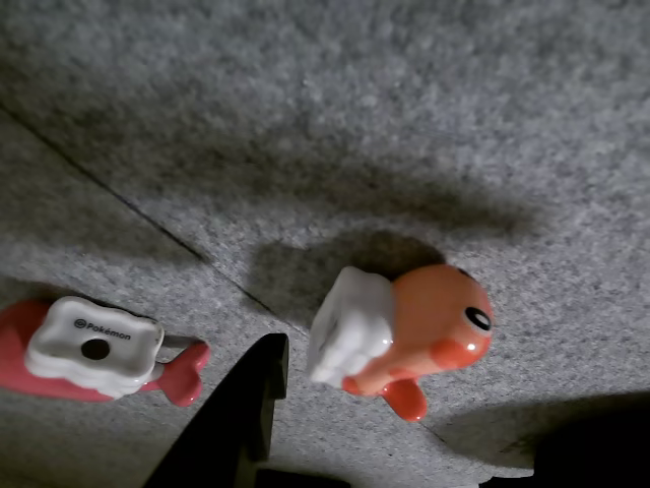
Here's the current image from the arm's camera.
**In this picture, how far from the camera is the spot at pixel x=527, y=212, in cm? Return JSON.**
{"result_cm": 11.1}

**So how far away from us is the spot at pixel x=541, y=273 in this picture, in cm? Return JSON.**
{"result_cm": 12.8}

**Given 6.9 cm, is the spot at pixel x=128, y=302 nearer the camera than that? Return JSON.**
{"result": false}

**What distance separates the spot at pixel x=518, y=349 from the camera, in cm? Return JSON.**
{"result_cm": 16.0}

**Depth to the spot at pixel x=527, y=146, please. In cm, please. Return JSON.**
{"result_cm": 9.7}

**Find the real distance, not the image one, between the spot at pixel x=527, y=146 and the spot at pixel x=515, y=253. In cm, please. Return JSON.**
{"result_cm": 5.2}

